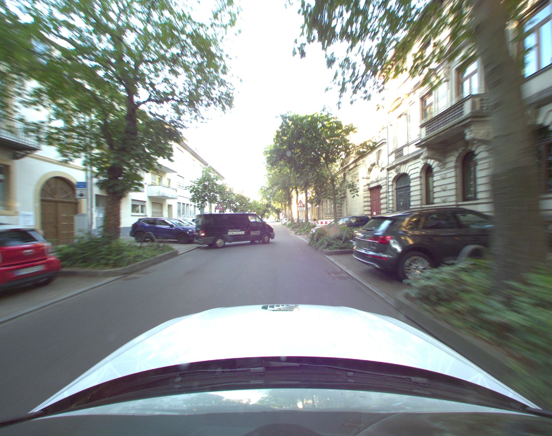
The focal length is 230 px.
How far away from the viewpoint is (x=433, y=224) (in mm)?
5520

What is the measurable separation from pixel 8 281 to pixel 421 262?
28.2 feet

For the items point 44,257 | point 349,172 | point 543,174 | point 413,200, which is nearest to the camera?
point 44,257

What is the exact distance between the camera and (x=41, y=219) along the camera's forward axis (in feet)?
36.5

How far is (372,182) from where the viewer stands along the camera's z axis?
19.2m

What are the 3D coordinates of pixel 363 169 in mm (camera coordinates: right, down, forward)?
(8195, -4447, 21287)

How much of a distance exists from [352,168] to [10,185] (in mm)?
24451

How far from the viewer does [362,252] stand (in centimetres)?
559

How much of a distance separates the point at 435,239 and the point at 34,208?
52.0ft

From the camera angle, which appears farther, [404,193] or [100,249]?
[404,193]

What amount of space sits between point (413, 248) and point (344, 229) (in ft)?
18.4

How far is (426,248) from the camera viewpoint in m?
4.92

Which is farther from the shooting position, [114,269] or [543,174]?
[543,174]

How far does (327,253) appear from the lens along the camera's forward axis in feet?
30.8

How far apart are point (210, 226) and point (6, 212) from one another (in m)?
8.24

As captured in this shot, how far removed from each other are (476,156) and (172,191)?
22809mm

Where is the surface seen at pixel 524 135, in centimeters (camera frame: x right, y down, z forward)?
(305, -100, 277)

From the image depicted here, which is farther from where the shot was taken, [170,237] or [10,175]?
[170,237]

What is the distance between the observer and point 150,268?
792 centimetres

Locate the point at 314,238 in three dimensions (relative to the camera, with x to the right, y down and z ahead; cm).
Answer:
(211, 114, 1251)

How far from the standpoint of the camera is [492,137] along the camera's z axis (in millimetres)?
2961

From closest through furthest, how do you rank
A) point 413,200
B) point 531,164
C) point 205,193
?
point 531,164, point 413,200, point 205,193

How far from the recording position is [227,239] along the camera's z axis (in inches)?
519
